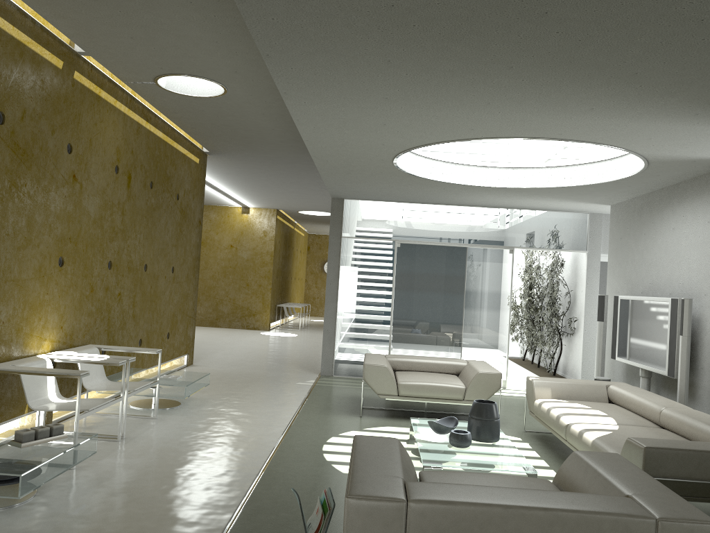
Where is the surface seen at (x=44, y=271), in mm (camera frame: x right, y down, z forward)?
(-2596, 44, 5144)

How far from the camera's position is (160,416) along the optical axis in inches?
237

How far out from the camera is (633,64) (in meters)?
3.34

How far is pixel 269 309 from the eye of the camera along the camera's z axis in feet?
54.2

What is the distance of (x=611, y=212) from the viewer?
8402 mm

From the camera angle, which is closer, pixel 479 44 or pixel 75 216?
pixel 479 44

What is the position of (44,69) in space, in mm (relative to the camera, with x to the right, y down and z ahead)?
(-2503, -1588, 4950)

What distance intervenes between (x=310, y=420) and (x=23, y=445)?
299cm

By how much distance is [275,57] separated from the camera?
11.8 feet

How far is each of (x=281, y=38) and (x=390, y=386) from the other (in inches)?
164

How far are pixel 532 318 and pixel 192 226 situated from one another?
20.1 feet

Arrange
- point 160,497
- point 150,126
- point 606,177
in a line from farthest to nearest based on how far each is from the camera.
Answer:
point 150,126 → point 606,177 → point 160,497

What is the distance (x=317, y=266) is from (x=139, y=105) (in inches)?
697

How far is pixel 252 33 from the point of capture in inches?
128

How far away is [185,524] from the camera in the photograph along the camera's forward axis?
11.4 feet

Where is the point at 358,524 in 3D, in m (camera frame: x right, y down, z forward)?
(0.01, 1.02, 2.44)

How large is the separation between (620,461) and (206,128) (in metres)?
6.42

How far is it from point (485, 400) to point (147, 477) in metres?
2.71

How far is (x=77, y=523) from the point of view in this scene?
340 cm

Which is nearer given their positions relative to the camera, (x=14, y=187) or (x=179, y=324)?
(x=14, y=187)

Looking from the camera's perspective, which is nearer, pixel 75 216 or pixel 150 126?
pixel 75 216

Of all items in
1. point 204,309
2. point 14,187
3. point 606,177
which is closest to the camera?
point 14,187

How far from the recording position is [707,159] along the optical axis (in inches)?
214
